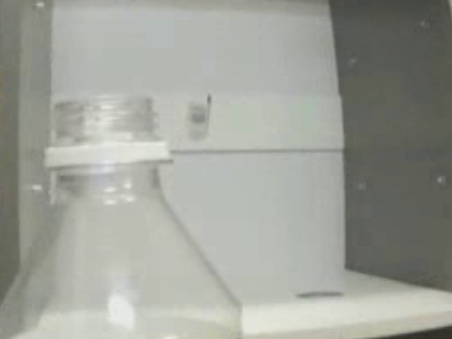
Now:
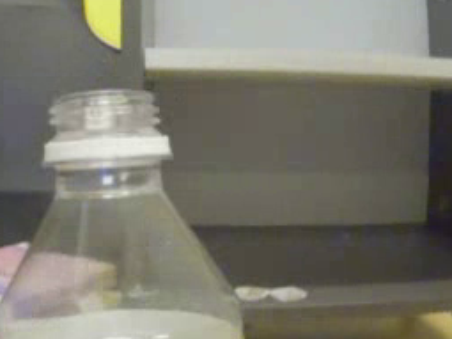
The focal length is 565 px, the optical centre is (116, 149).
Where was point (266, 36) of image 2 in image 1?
hidden
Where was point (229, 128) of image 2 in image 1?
out of view
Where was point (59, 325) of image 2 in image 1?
moved
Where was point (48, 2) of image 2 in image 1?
out of view
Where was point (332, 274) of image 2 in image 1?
out of view
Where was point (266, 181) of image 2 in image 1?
out of view
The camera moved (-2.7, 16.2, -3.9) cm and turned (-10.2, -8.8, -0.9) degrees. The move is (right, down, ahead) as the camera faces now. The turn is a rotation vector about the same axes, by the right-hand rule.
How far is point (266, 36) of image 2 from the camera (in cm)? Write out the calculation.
Match in image 1: hidden, so can't triangulate
Estimated depth ≈ 69.0 cm
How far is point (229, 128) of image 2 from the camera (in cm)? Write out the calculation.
Match in image 1: out of view, so can't triangulate
Estimated depth ≈ 67.8 cm
